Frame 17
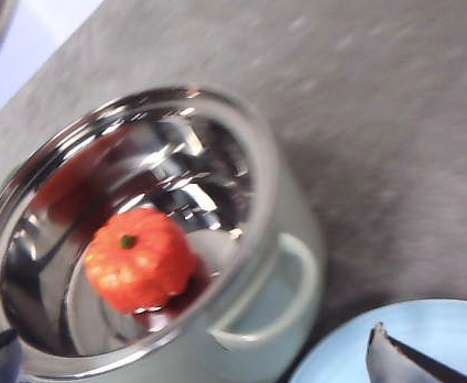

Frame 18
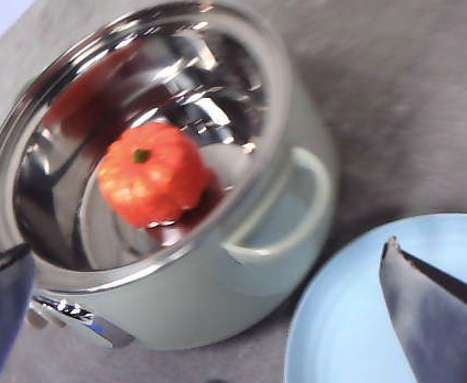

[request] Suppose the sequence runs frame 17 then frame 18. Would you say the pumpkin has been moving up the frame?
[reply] Yes.
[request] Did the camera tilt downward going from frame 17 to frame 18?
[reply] Yes.
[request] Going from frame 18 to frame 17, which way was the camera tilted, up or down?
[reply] Up.
